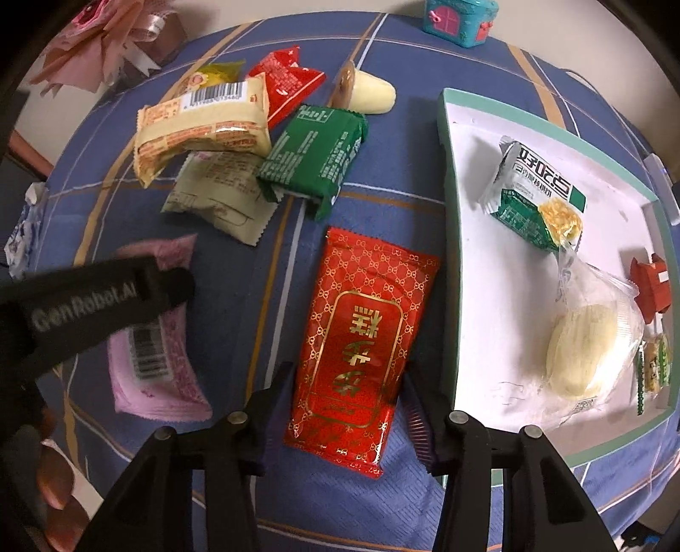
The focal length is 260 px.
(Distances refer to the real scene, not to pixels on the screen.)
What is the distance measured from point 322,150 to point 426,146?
0.249ft

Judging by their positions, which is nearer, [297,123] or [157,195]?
[297,123]

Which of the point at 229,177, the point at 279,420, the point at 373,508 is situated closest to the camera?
the point at 279,420

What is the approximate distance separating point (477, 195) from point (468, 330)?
8.2cm

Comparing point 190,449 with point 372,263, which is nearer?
point 190,449

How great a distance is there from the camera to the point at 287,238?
5.50 inches

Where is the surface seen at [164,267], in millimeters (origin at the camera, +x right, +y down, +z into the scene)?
(-97, -17, 116)

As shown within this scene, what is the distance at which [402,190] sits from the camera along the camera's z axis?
0.142m

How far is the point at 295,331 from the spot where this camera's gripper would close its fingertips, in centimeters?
3.3

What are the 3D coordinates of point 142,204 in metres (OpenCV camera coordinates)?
(-0.164, -0.076, 0.154)

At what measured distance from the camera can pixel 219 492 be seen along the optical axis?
0.146 ft

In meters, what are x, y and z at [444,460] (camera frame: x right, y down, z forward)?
(0.029, 0.047, 0.061)

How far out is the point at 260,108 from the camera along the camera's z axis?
0.379ft

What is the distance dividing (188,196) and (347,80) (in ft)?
0.418

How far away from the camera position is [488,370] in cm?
11.8

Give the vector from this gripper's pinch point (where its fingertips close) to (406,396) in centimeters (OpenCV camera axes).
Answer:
(2.6, 0.6, -2.3)

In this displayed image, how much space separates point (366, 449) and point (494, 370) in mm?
77

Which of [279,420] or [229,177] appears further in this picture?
[229,177]

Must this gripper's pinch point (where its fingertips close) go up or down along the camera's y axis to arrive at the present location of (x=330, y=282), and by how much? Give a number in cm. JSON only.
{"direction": "up", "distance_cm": 4.4}

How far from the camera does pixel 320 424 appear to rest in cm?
10.9

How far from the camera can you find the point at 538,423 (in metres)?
0.110

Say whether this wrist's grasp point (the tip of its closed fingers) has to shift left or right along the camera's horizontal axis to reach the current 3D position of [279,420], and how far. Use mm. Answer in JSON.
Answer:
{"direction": "left", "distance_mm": 25}

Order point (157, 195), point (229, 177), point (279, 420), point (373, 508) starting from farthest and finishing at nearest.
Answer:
point (157, 195)
point (229, 177)
point (373, 508)
point (279, 420)

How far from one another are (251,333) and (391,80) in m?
0.225

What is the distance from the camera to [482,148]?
0.143m

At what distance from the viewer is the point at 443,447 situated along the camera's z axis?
0.216ft

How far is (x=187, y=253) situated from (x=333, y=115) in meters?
0.116
